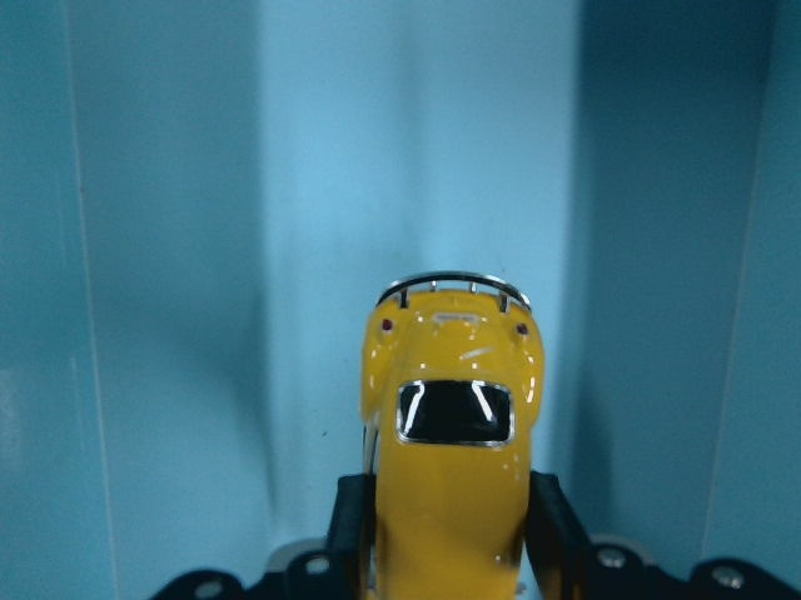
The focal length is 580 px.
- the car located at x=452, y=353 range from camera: 5.8 inches.
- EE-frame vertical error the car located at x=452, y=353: 1.8 inches up.
